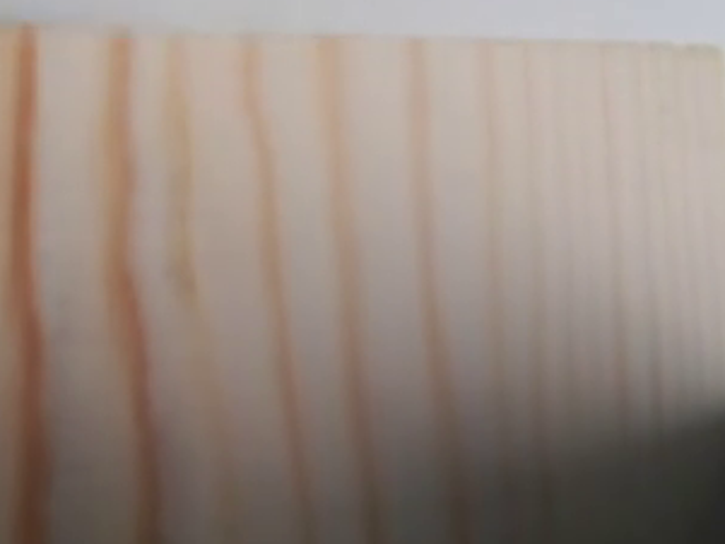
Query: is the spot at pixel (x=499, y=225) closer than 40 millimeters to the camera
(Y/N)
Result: N
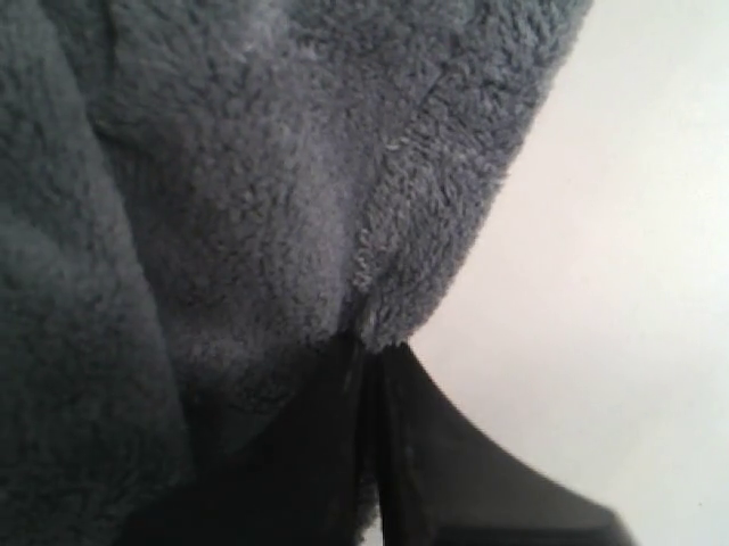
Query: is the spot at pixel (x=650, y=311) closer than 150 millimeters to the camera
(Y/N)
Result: Y
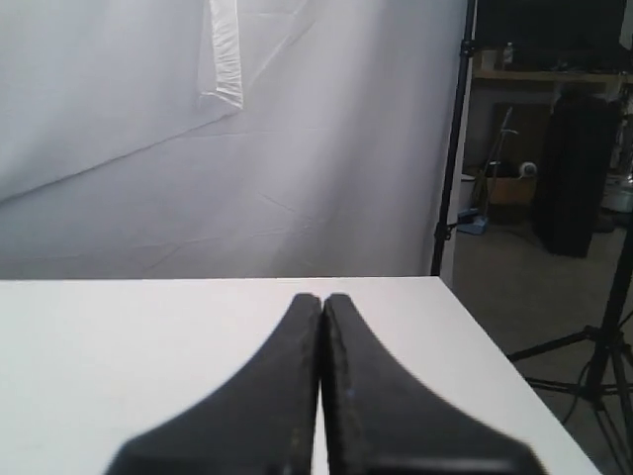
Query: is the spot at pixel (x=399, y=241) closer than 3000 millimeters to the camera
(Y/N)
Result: Y
